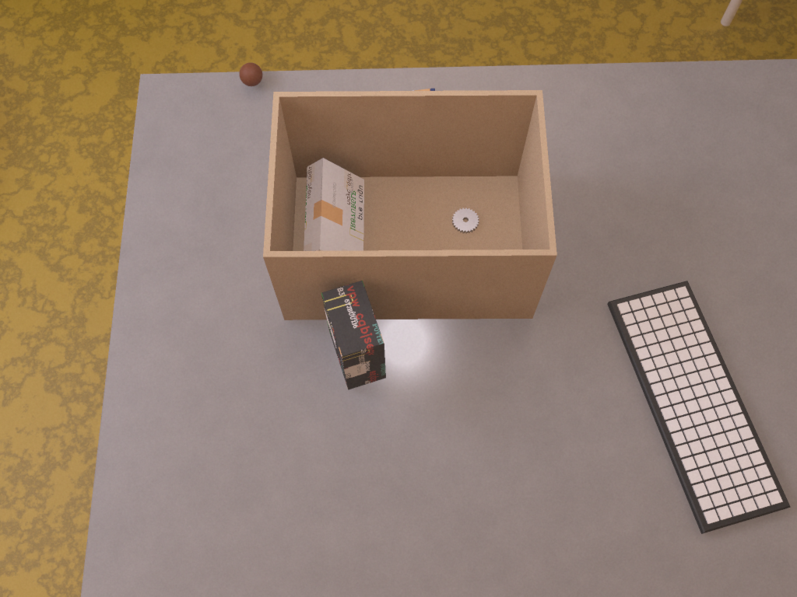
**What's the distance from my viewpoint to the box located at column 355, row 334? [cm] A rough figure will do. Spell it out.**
one hundred thirteen centimetres

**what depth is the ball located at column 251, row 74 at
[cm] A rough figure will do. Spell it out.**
one hundred forty-four centimetres

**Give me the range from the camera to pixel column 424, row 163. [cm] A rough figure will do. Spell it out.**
one hundred thirty-six centimetres

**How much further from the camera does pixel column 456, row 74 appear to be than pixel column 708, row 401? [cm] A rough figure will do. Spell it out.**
twenty-five centimetres

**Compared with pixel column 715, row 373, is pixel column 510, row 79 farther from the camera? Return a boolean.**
true

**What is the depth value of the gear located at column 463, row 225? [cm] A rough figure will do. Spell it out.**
one hundred thirty-five centimetres

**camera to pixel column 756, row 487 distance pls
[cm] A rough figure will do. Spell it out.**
one hundred eighteen centimetres

